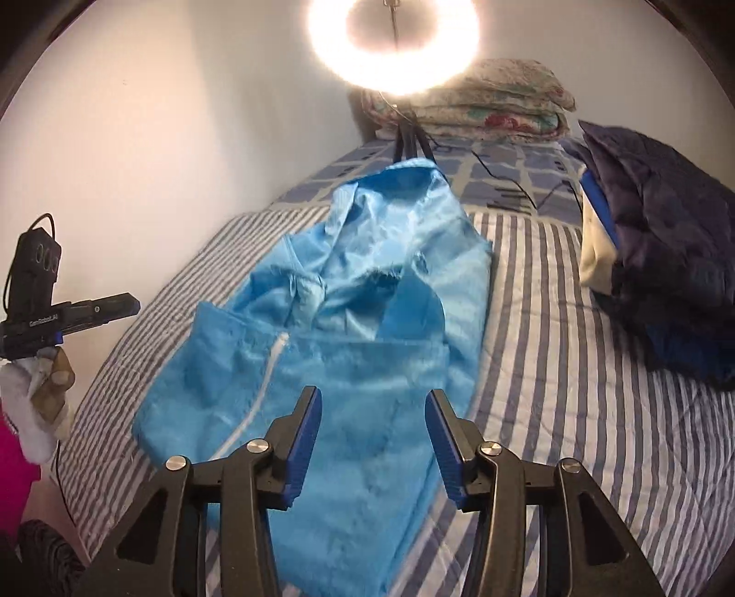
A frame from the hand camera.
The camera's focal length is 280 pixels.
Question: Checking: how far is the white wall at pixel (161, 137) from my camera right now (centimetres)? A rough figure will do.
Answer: Estimated at 36 cm.

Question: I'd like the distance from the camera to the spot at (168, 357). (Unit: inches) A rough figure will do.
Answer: 13 in from the camera.

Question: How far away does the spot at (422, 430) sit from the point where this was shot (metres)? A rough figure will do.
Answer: The camera is 0.22 m from the spot at (422, 430).

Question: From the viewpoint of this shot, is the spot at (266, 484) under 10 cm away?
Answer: Yes.

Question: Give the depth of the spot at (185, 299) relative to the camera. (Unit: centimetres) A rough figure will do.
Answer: The camera is 42 cm from the spot at (185, 299).

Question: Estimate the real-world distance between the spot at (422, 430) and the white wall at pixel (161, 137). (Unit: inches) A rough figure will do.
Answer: Just about 27 in.

